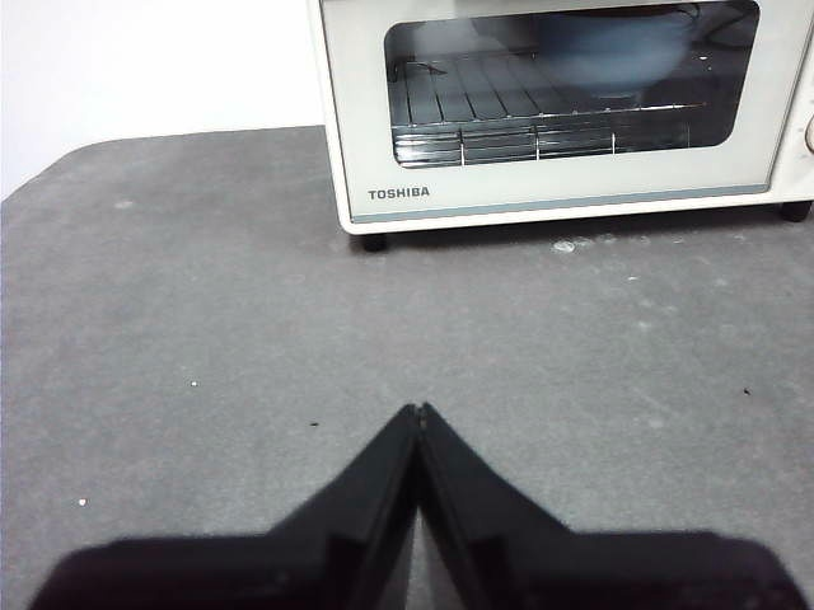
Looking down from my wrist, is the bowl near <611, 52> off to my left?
no
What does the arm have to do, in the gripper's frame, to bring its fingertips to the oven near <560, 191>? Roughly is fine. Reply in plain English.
My fingers reach the oven near <560, 191> once I move 10 cm right, 1 cm up and 30 cm forward.
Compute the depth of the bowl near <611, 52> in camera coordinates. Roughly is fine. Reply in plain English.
The range from the camera to the bowl near <611, 52> is 35 cm.
